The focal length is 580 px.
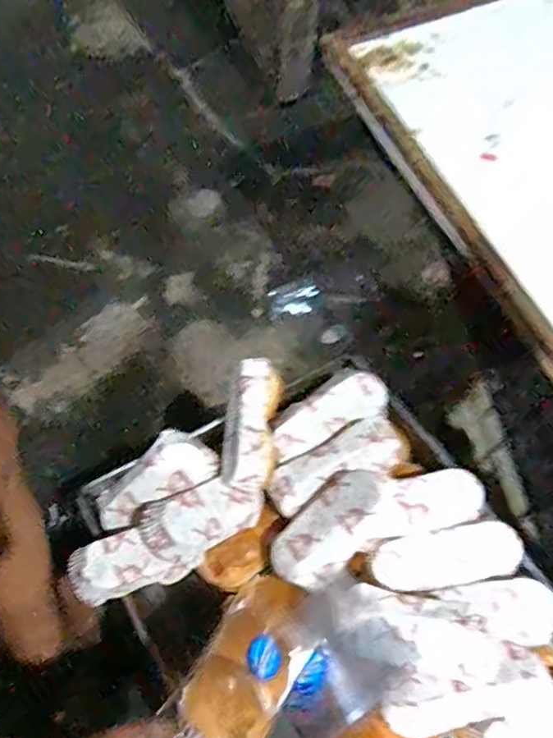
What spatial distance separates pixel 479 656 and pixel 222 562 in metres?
0.267

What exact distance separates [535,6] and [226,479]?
0.766 meters

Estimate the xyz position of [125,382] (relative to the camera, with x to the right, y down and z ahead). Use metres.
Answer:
(-0.270, 0.027, 1.020)

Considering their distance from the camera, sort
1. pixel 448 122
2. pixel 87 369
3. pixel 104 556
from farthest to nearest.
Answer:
pixel 87 369 → pixel 448 122 → pixel 104 556

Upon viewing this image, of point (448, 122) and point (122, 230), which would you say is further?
point (122, 230)

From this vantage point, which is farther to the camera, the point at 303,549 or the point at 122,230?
the point at 122,230

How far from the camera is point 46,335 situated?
1.020m

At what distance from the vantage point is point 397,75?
31.55 inches

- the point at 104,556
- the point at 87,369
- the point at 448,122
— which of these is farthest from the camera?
the point at 87,369

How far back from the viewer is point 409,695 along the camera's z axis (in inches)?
19.98

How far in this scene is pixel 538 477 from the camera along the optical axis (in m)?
0.764

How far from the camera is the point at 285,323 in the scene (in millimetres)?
1006

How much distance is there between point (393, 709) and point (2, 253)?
869 millimetres

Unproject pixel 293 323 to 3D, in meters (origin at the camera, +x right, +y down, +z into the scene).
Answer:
(0.022, -0.067, 1.001)

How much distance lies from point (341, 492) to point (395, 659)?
6.52 inches

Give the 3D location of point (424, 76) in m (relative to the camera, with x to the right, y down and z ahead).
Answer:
(0.169, -0.337, 0.811)

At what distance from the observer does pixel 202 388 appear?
1019 mm

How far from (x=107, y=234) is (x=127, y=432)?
338 millimetres

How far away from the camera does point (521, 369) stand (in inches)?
32.27

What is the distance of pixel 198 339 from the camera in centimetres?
103.6

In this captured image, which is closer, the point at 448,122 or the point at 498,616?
the point at 498,616

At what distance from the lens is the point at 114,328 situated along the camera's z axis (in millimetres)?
1027

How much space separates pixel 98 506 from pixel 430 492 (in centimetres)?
36.1
